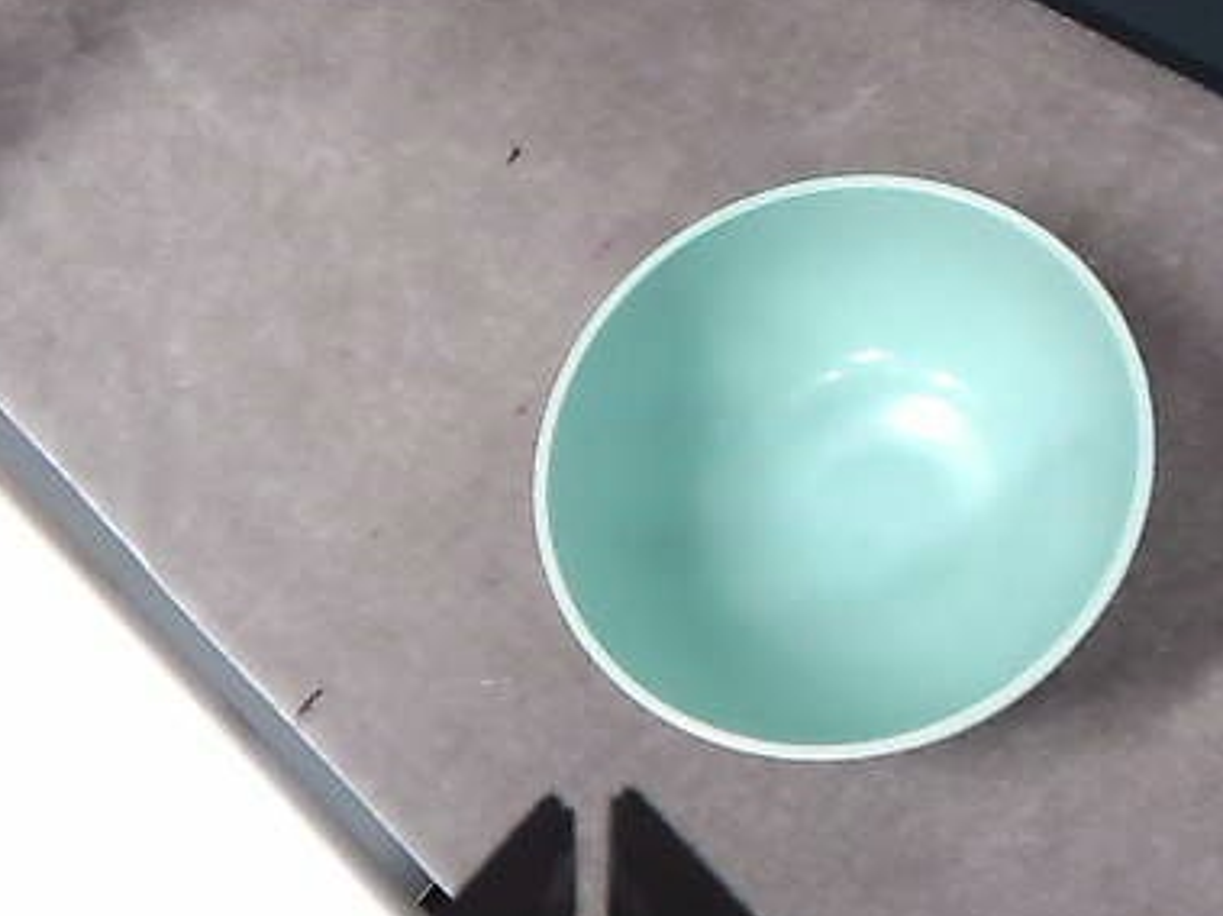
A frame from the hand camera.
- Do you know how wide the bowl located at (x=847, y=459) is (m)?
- 0.123 meters
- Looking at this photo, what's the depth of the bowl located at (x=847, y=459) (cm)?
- 33.4 centimeters
